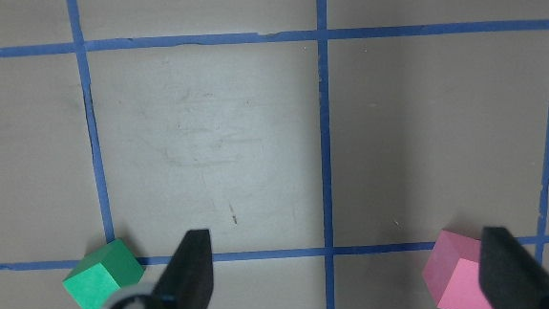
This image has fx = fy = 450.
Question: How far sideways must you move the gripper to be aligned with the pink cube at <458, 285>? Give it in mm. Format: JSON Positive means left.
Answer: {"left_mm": -128}

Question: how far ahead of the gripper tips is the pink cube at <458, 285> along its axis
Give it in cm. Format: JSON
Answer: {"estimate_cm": 26.1}

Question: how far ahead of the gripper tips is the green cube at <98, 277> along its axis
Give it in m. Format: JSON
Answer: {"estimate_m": 0.257}

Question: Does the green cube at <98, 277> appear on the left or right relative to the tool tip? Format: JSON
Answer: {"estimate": "left"}

